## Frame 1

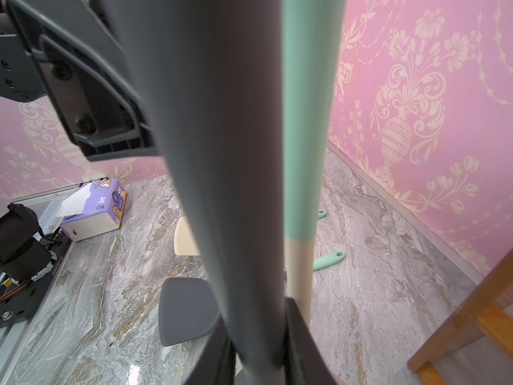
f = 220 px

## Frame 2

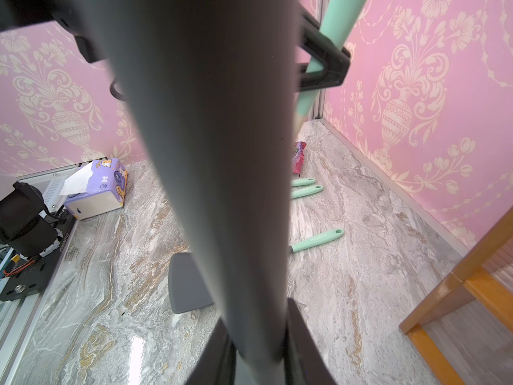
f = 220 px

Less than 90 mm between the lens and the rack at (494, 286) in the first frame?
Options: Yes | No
No
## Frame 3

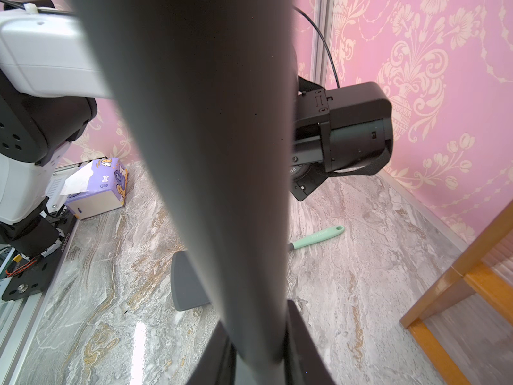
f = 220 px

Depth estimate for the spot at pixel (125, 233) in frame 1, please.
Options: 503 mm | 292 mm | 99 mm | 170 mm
503 mm
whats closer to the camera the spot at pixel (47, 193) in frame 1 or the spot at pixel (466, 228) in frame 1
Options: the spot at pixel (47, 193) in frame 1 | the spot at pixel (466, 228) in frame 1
the spot at pixel (466, 228) in frame 1
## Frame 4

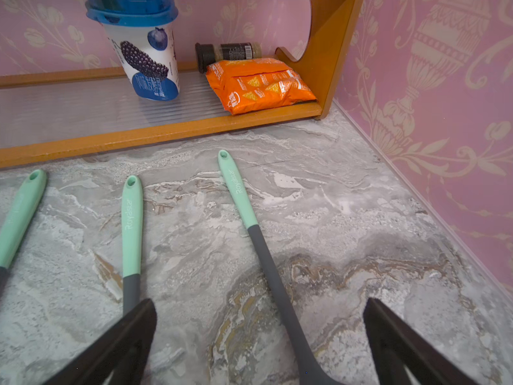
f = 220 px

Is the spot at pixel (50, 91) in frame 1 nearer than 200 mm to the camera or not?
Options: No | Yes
Yes
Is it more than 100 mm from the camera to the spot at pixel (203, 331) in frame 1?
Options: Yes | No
Yes
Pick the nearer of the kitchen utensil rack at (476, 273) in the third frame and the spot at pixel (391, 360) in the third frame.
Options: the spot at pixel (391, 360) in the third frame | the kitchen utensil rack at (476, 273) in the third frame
the kitchen utensil rack at (476, 273) in the third frame
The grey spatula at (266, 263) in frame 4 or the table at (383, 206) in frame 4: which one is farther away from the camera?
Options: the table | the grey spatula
the table
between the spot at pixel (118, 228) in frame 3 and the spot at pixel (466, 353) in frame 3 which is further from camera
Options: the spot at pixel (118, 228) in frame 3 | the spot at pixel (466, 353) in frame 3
the spot at pixel (118, 228) in frame 3
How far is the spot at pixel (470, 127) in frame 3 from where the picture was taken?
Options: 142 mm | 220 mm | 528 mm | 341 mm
341 mm
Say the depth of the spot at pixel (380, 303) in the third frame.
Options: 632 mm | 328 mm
328 mm
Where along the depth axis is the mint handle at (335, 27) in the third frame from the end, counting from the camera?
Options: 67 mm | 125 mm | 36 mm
125 mm
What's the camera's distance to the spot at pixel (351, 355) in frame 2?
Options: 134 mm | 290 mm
290 mm
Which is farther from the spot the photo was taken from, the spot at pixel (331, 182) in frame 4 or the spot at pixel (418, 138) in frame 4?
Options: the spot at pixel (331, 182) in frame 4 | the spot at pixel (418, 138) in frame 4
the spot at pixel (418, 138) in frame 4
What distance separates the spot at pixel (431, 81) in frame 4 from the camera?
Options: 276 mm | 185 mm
276 mm
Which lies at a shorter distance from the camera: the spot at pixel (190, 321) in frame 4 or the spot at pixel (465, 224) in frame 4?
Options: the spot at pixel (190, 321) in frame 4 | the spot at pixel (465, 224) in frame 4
the spot at pixel (190, 321) in frame 4
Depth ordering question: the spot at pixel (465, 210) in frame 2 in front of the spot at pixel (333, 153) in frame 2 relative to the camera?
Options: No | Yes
Yes
